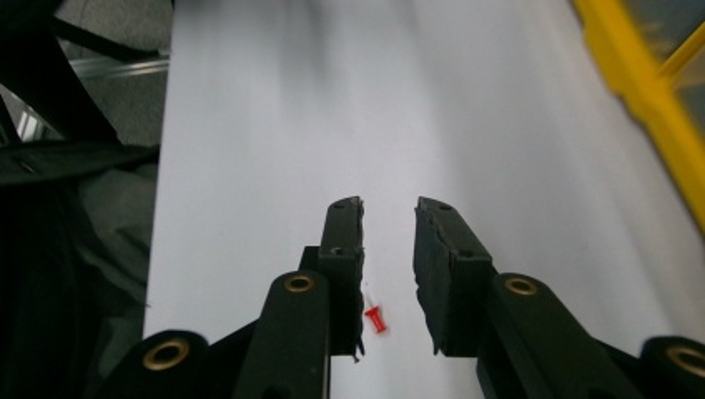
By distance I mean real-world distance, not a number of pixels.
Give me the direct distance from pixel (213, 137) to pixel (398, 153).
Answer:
They're about 5.2 inches apart.
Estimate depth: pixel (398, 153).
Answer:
Estimated at 9.4 inches.
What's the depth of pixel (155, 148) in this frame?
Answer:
About 16.6 inches.
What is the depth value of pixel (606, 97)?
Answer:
Roughly 9.5 inches from the viewpoint.
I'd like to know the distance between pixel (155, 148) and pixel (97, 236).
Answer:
Just about 5.5 inches.
